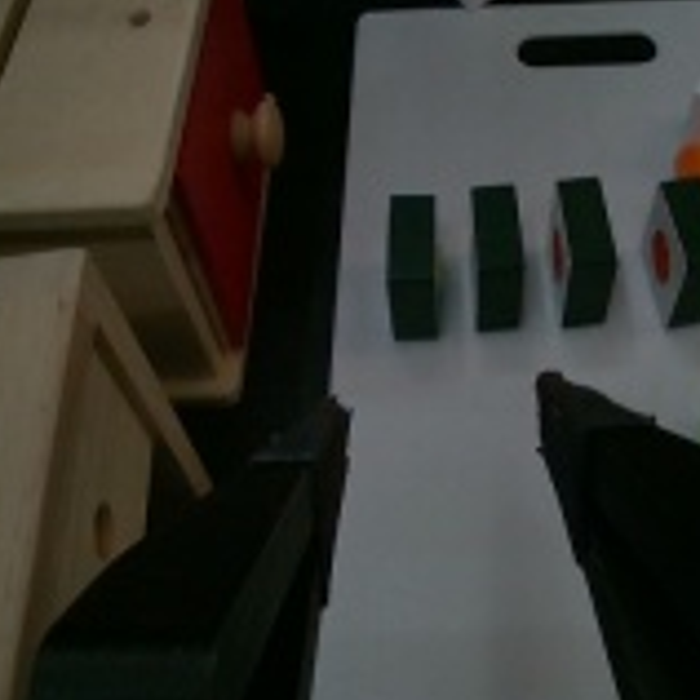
Where in the image can you see a white cutting board? Answer in JSON. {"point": [529, 143]}
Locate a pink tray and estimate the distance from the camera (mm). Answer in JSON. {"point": null, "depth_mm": null}
